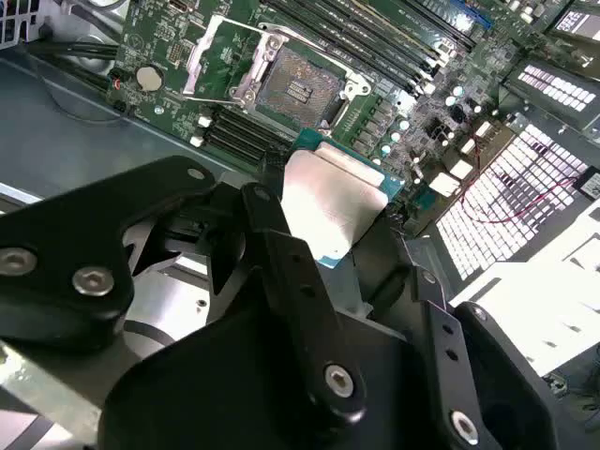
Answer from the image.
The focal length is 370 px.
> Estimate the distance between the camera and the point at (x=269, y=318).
7.6 centimeters
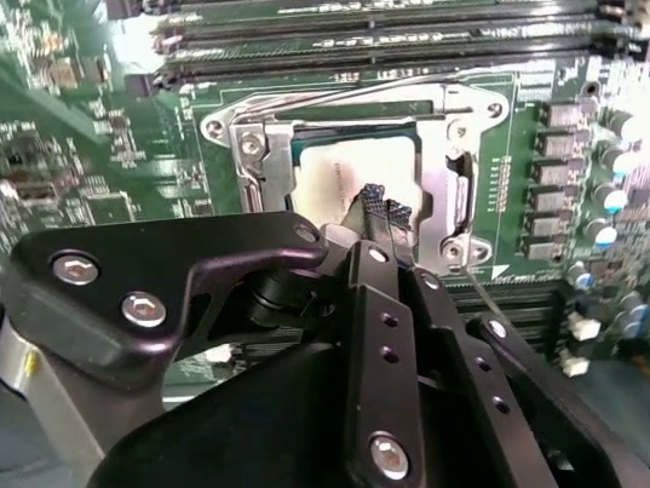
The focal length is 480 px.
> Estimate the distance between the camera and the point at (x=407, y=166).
16.0 centimeters
